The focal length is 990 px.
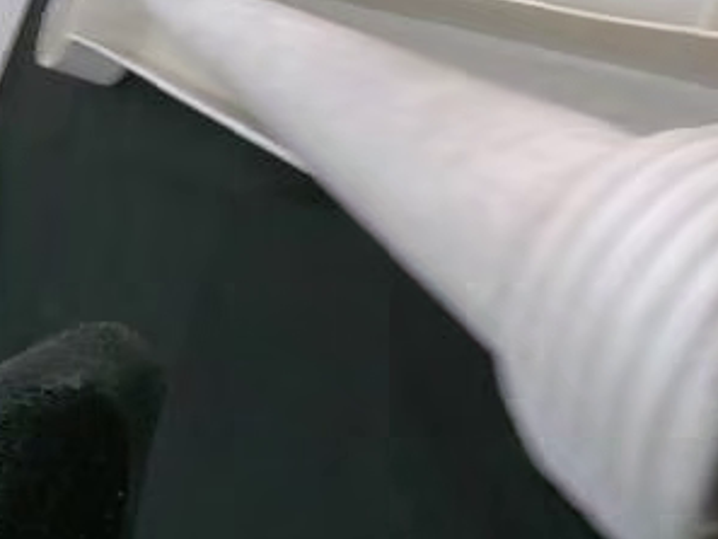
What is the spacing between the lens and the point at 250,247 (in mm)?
351

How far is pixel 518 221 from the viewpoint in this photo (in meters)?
0.112

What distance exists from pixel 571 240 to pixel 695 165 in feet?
0.046

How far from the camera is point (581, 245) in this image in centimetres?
9.2

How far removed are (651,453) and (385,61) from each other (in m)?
0.121

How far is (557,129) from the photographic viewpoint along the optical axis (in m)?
0.127

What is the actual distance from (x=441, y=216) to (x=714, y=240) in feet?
0.197

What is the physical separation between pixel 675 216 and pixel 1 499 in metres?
0.058

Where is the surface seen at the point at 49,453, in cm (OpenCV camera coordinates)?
(-2.4, 1.4, 7.7)

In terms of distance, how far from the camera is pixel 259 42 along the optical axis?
0.769 feet

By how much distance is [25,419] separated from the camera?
0.253 feet

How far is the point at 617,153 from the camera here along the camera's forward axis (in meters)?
0.101

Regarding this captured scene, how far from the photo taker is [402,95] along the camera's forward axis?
0.554ft

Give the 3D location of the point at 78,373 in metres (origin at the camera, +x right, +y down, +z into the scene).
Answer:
(-0.024, 0.009, 0.085)

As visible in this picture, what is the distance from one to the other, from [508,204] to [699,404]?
46mm

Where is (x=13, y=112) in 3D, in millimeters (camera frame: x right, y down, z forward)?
(-249, -114, 716)

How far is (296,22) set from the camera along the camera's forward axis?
0.750 feet
